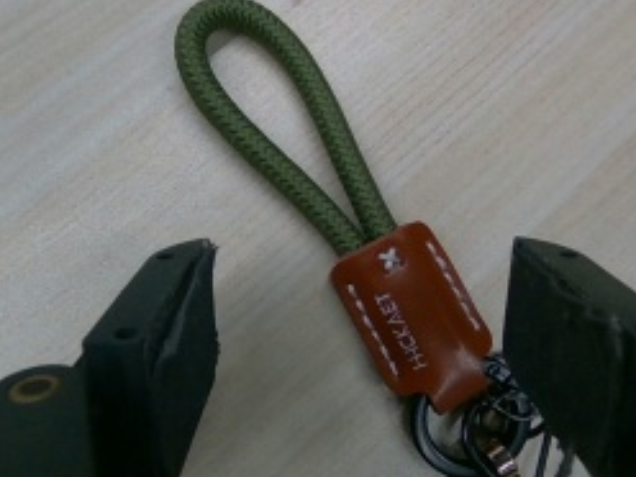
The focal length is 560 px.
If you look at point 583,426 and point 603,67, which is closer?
point 583,426

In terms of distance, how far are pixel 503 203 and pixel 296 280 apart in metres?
0.05

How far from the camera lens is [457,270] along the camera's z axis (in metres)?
0.13

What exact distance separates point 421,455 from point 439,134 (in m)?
0.07

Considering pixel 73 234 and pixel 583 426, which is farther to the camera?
pixel 73 234

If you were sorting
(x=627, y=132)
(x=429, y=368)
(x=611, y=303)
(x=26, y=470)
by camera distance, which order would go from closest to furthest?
1. (x=26, y=470)
2. (x=611, y=303)
3. (x=429, y=368)
4. (x=627, y=132)

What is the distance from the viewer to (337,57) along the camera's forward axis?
0.13m

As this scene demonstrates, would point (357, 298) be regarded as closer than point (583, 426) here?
No

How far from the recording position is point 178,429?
0.252 ft

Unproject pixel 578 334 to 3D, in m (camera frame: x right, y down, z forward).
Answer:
(0.036, 0.013, 0.077)

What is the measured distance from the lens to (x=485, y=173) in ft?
0.44

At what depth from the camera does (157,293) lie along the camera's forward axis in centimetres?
7.8

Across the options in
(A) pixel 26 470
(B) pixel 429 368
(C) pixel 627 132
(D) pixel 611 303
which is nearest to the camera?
(A) pixel 26 470

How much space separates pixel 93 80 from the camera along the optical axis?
127 mm

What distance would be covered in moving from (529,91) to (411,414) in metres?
0.08

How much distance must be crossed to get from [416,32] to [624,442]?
10.2 cm

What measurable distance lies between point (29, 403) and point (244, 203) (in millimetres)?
72

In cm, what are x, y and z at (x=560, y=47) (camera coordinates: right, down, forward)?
(6.1, -4.8, 14.0)

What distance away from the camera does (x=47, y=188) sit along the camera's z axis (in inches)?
4.83

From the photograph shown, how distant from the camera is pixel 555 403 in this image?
84 millimetres

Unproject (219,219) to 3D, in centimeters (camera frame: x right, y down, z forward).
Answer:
(-2.2, -0.4, 12.6)

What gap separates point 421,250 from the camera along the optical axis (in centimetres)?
11.9

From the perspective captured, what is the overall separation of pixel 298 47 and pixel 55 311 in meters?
0.08
